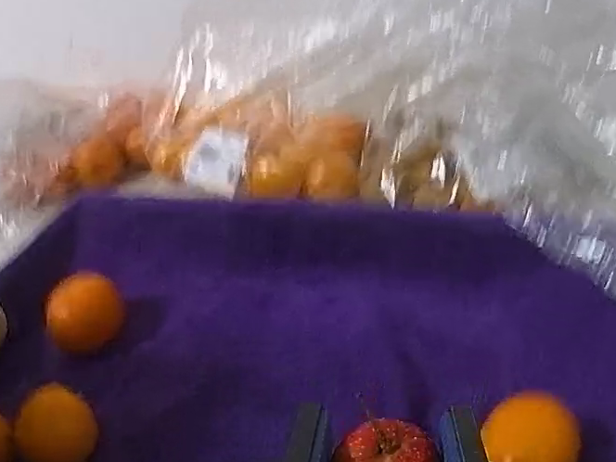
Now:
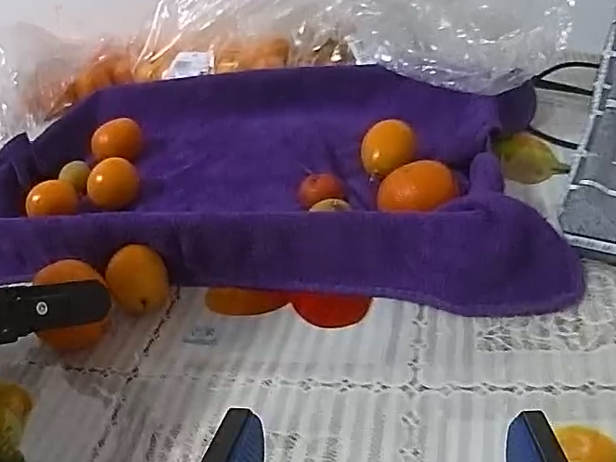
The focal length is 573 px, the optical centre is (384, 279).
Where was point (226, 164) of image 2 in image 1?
[239, 403]
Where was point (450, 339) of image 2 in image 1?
out of view
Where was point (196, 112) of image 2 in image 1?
[211, 257]
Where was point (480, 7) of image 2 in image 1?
out of view
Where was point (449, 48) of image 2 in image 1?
out of view
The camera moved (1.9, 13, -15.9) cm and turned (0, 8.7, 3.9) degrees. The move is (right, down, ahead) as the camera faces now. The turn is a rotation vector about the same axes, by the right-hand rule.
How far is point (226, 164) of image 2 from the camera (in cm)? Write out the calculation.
Match in image 1: (239, 403)
Lens distortion: too large to triangulate
Depth ≈ 36.5 cm
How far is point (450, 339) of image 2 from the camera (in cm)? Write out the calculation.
Match in image 1: out of view, so can't triangulate
Depth ≈ 23.8 cm
